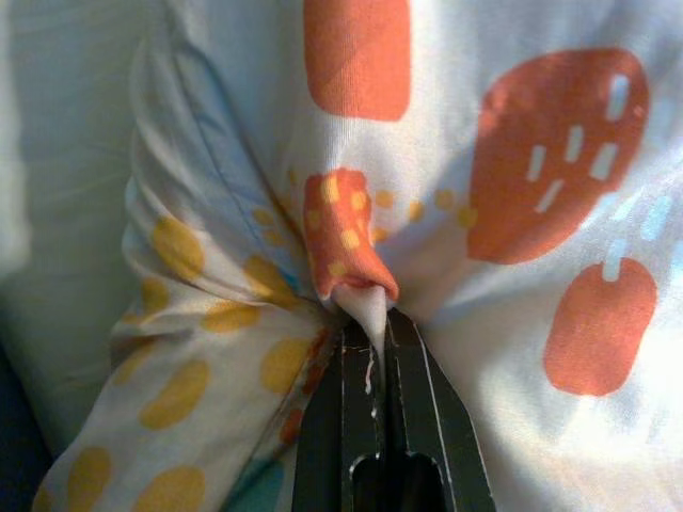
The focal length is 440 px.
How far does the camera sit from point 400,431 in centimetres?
6.9

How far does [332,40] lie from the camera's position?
0.067m

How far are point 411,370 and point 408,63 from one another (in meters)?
0.053

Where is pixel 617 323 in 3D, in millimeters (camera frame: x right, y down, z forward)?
(53, 13, 83)

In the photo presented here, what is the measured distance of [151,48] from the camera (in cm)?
8.5

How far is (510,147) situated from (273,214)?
0.049 meters

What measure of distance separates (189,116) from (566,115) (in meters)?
0.070

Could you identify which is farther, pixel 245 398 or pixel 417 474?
pixel 245 398

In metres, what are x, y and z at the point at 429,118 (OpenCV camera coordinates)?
(0.015, -0.024, 0.076)

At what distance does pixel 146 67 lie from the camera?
0.089 m

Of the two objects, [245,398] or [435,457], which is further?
[245,398]

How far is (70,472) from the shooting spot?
0.307ft

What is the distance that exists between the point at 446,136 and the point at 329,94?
0.023m

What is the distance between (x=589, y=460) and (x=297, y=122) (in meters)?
0.084

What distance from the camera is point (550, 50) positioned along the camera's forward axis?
71mm

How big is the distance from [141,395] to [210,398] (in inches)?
0.64

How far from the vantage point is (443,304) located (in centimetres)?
9.0

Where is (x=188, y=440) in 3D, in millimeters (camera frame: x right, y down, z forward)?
(-32, 38, 89)

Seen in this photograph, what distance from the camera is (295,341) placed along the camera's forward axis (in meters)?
0.100

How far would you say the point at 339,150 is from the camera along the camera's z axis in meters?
0.073
